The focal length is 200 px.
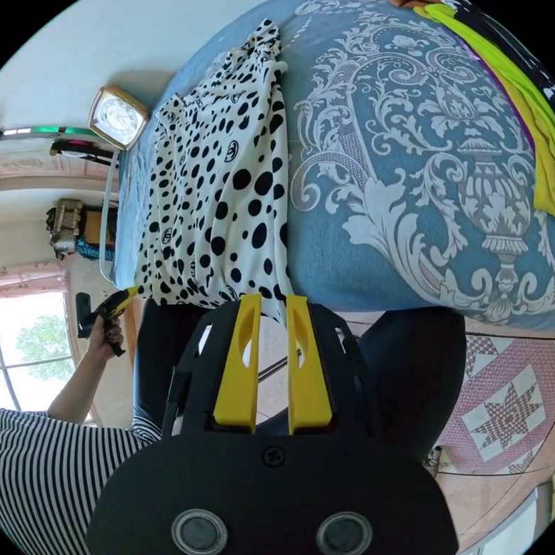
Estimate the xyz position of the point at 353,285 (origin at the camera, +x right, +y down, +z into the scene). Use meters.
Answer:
(0.076, 0.007, 0.191)

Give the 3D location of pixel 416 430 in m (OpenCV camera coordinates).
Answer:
(0.147, 0.153, 0.138)

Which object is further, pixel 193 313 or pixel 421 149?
pixel 193 313

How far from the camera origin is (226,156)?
317 millimetres

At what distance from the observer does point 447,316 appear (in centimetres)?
16.0

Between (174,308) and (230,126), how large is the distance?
1.534ft

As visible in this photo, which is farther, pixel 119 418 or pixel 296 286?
pixel 119 418

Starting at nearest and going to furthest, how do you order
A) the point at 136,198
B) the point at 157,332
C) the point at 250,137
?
the point at 250,137 → the point at 157,332 → the point at 136,198

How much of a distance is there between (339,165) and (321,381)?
221 millimetres

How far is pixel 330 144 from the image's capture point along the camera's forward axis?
8.29 inches

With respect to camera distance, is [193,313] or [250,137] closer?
[250,137]

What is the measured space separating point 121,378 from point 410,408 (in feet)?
13.359

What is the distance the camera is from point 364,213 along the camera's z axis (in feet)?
0.602

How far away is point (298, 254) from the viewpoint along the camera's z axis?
22.7 centimetres

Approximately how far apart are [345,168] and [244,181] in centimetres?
14.7

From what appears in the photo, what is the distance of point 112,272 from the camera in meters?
1.046

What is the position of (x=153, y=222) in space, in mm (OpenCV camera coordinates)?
(-364, -172, 522)

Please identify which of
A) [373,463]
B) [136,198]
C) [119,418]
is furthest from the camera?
[119,418]

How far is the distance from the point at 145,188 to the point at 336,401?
939mm

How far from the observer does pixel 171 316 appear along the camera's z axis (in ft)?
1.651

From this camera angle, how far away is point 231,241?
0.292 m

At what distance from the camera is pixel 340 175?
7.95 inches

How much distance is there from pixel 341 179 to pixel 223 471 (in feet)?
0.797
